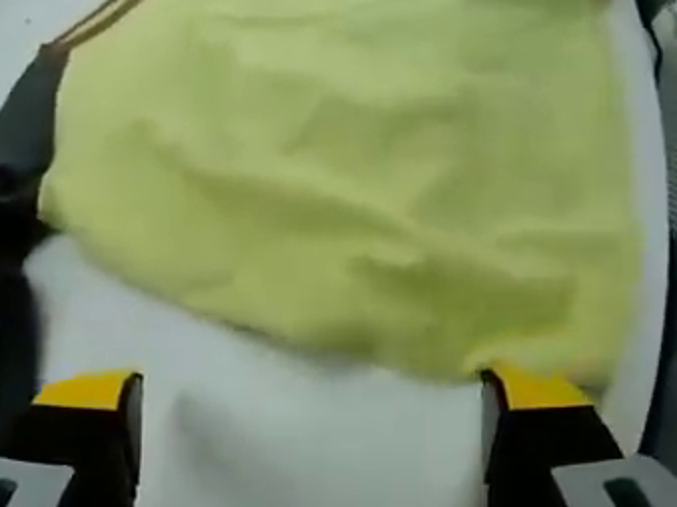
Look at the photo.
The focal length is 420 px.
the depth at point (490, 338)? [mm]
135 millimetres
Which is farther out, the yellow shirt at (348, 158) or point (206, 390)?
The yellow shirt at (348, 158)
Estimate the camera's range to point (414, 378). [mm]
133 millimetres
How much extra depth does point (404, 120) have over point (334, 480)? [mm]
60 millimetres
